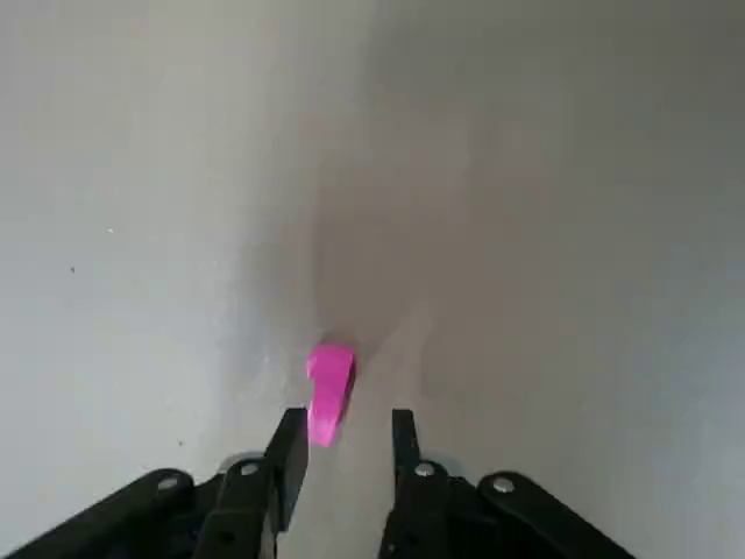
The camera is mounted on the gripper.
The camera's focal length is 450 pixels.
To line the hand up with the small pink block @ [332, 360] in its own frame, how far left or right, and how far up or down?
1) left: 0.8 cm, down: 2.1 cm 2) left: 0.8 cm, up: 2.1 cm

2) left: 0.8 cm, up: 2.1 cm

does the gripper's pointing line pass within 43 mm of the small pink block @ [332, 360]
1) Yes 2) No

1) Yes

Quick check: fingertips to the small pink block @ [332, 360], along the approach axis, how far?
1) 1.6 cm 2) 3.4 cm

1) 1.6 cm

